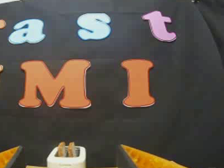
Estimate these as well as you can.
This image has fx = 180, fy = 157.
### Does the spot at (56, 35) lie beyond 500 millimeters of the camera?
yes

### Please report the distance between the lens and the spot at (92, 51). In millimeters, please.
931

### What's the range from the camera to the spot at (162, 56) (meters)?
0.961

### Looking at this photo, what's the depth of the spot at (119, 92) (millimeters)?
902

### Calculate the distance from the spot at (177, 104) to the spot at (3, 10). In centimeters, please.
125.4

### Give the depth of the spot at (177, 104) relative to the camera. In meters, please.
0.925

